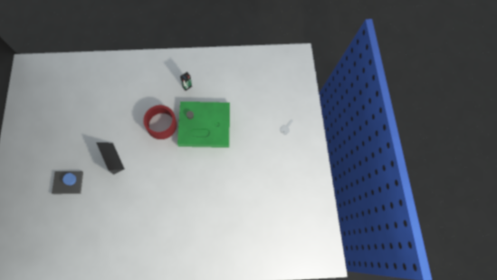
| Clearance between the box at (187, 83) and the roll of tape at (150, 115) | 8.6 cm |
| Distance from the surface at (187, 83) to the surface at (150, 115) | 14.9 cm |
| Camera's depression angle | 72° |
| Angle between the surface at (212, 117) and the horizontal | 1° |
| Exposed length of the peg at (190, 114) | 1.6 cm |
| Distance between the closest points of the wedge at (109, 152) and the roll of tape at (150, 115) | 10.5 cm |
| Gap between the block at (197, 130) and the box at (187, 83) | 4.6 cm |
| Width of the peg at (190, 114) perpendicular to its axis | 2.1 cm |
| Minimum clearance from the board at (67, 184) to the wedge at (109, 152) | 7.4 cm |
